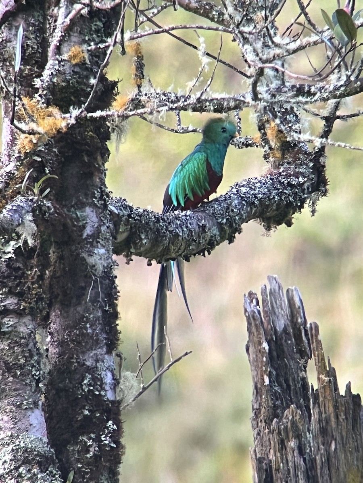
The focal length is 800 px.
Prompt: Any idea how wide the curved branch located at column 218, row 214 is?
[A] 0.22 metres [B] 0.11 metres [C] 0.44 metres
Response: [B] 0.11 metres

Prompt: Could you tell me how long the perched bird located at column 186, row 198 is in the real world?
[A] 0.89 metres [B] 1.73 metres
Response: [A] 0.89 metres

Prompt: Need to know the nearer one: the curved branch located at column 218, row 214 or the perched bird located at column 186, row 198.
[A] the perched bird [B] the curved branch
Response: [B] the curved branch

